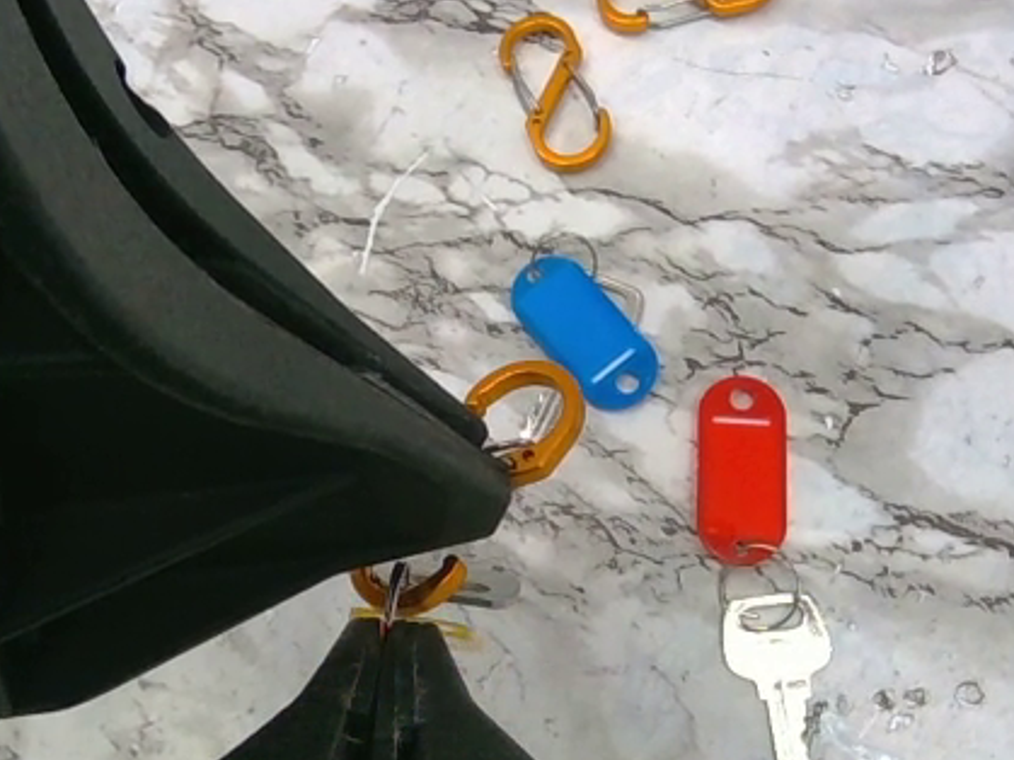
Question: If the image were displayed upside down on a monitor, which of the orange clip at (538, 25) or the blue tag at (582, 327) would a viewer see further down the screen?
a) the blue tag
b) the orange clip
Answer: b

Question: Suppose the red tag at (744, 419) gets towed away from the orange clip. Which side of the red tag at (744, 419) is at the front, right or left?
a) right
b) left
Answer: a

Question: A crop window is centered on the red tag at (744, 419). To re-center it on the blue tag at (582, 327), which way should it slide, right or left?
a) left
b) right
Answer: a

